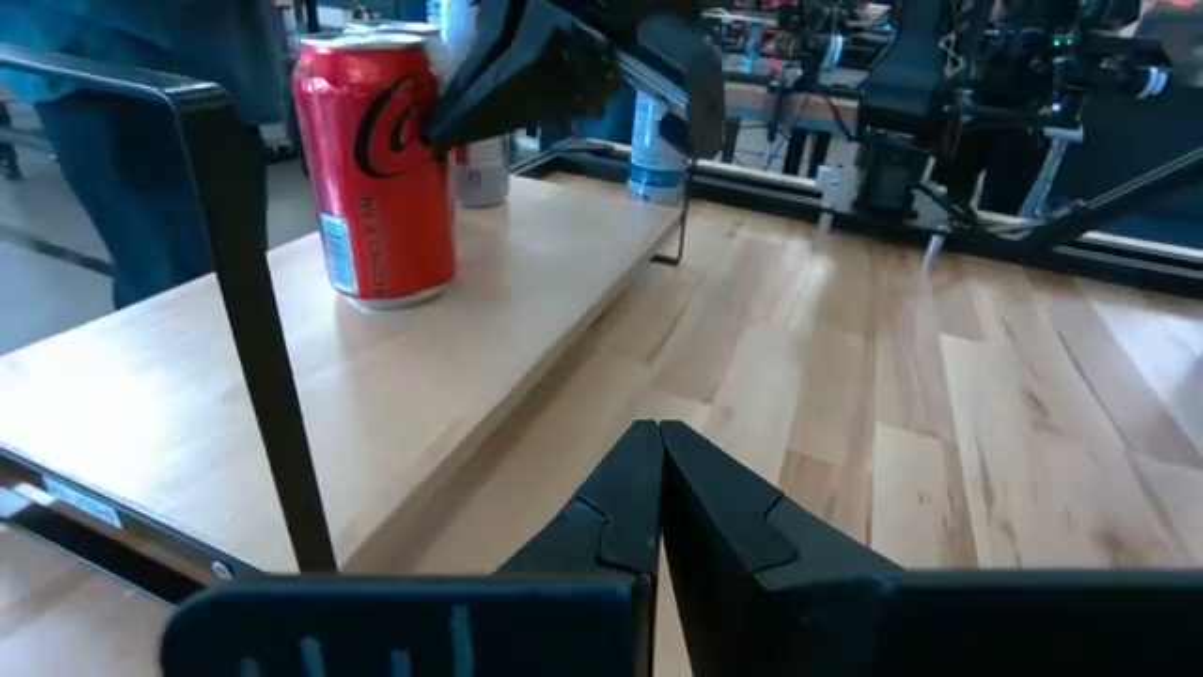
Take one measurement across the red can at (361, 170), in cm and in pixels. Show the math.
Actual span: about 6.3 cm
Opposite edges: (310, 177), (446, 160)
Apparent span = sqrt((446 - 310)^2 + (177 - 160)^2) = 137 px
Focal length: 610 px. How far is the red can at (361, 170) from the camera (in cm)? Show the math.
Distance = focal length * actual span / apparent span = 610 * 6.3 / 137 = 28.1 cm
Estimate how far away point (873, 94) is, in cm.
57.4
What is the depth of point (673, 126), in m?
0.27
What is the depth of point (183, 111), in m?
0.10
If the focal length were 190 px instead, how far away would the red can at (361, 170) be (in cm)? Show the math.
Distance = focal length * actual span / apparent span = 190 * 6.3 / 137 = 8.7 cm
